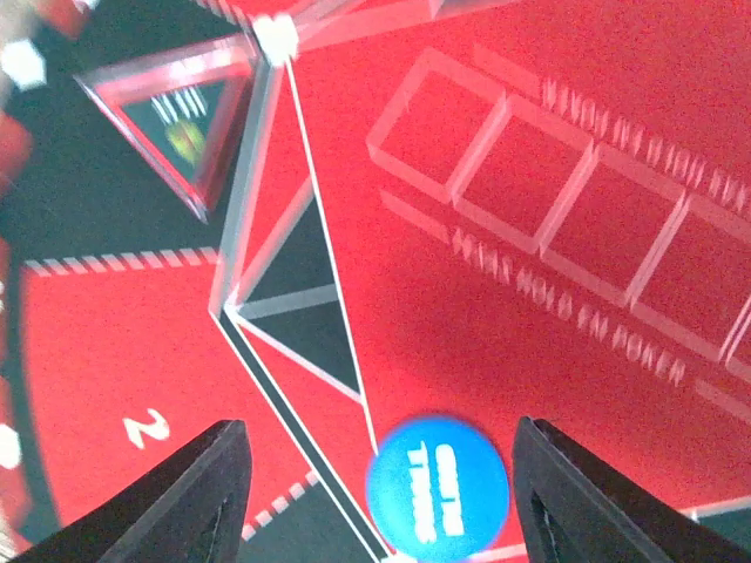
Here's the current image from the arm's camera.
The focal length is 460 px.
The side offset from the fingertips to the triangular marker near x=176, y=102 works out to 8.2 centimetres left.
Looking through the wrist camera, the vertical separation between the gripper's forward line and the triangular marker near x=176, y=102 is 5.9 centimetres up.
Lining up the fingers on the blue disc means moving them 2.0 centimetres right and 6.0 centimetres down.
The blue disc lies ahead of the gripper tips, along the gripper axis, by 4.1 centimetres.
